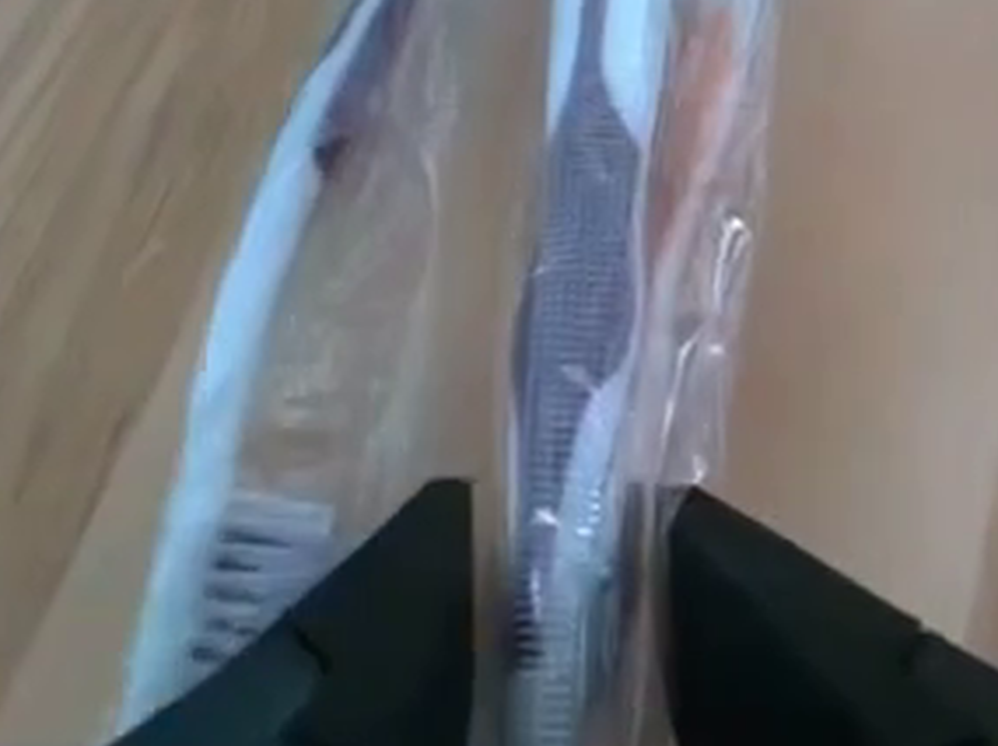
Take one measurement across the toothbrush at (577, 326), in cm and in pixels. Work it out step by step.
Actual span ≈ 1.2 cm
Edges: (519, 322), (638, 332)
Span in pixels = sqrt((638 - 519)^2 + (332 - 322)^2) = 119 px
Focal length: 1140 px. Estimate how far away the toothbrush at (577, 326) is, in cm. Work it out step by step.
Depth = focal length * actual span / span in pixels = 1140 * 1.2 / 119 = 11.5 cm
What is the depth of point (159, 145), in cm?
13.5
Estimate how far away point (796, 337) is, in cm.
12.4
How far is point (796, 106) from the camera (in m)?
0.14
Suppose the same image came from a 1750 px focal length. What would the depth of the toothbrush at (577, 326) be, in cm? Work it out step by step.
Depth = focal length * actual span / span in pixels = 1750 * 1.2 / 119 = 17.6 cm
